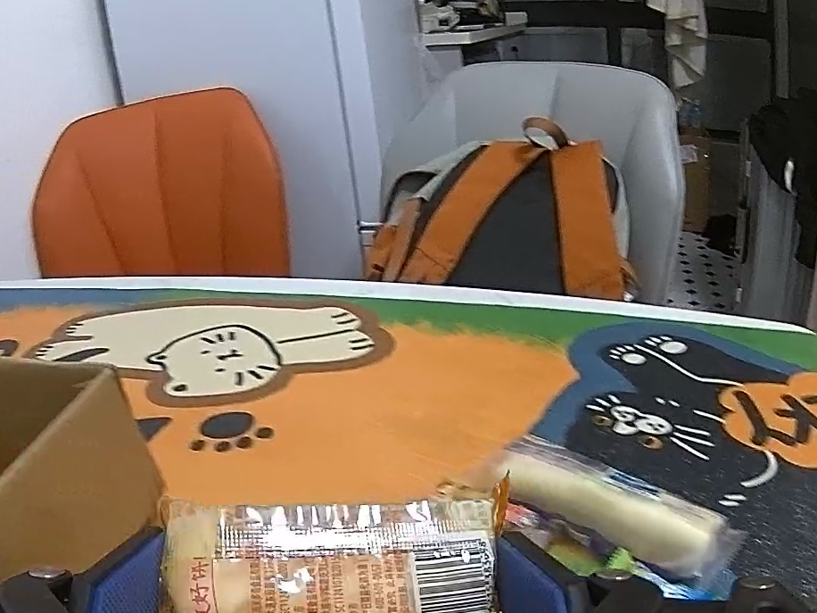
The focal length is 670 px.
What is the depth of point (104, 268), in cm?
118.7
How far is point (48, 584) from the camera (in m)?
0.09
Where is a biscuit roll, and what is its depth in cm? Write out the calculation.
Pixel: (338, 578)
Endpoints: (164, 586), (492, 579)
Size in the image = sqrt((492 - 164)^2 + (586 - 579)^2) = 328 px
Actual size ≈ 6.4 cm
Depth = focal length * actual size / size in the image = 670 * 6.4 / 328 = 13.1 cm
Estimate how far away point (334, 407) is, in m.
0.45
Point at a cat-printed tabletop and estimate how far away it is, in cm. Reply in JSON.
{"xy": [397, 397], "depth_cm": 44.4}
